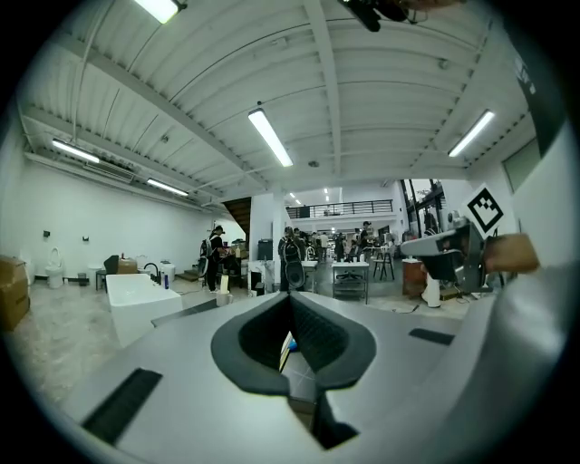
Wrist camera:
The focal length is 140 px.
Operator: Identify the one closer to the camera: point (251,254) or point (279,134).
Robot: Point (279,134)
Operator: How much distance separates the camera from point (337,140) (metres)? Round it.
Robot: Approximately 1.8 m
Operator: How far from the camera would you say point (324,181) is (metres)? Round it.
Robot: Approximately 3.1 m
